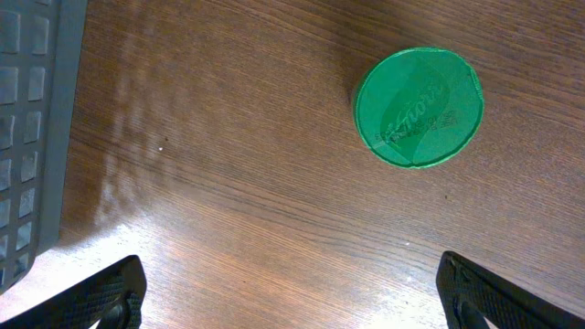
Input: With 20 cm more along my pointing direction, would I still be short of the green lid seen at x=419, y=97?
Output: No
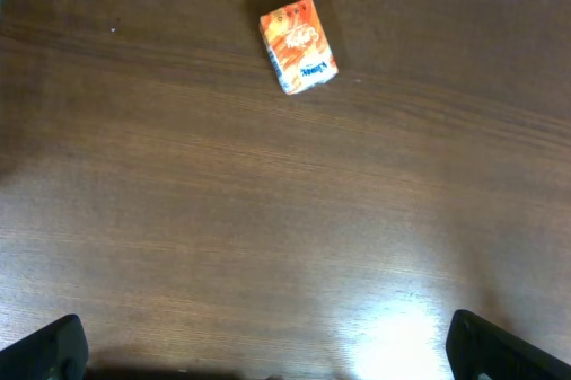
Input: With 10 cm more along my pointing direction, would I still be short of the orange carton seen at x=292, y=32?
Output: Yes
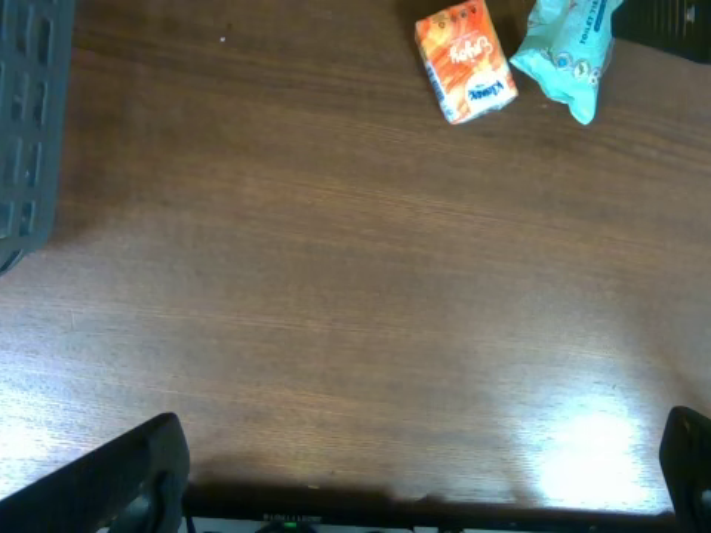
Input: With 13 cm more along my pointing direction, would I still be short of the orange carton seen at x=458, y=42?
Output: Yes
